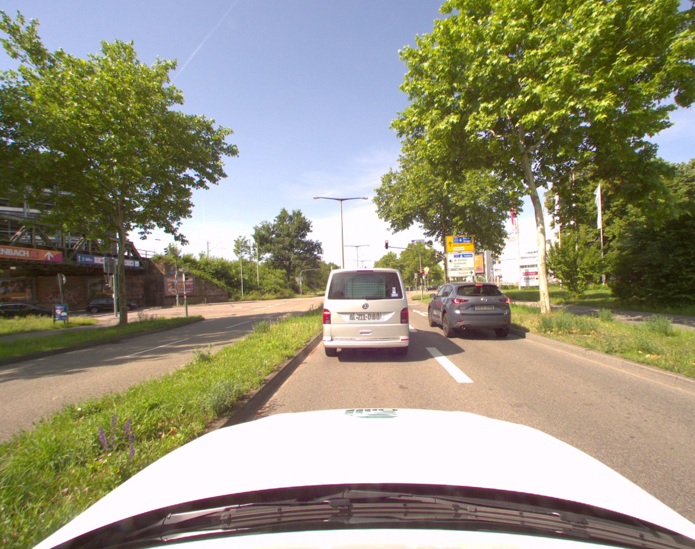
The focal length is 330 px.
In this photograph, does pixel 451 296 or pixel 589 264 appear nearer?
pixel 451 296

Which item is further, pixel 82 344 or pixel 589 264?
pixel 589 264

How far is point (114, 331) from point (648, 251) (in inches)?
911

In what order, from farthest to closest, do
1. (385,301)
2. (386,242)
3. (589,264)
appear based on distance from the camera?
(386,242) → (589,264) → (385,301)

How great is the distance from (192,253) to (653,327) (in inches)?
2301

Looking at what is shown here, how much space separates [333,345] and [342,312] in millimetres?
682

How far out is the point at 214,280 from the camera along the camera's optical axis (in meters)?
52.1

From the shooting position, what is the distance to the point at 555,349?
23.8 ft

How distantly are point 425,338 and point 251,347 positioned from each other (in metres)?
4.80

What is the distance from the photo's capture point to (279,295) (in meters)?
58.1

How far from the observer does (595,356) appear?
6.24 metres

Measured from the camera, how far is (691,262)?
497 inches

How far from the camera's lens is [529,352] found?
7.09 meters

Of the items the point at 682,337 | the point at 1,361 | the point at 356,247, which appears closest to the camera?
the point at 682,337

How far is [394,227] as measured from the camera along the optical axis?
2609 centimetres

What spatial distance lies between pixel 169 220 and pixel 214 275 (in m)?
33.3

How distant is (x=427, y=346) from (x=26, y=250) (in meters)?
38.2

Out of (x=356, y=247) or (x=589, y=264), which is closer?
(x=589, y=264)

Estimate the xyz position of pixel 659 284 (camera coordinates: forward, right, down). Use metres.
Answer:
(14.03, 14.24, 0.47)

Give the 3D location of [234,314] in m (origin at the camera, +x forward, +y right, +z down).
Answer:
(25.27, -8.52, 3.03)

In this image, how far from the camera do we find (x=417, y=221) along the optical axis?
26546 millimetres

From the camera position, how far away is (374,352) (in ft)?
23.0

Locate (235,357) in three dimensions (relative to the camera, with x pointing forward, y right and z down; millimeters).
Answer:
(5989, -2017, 1490)
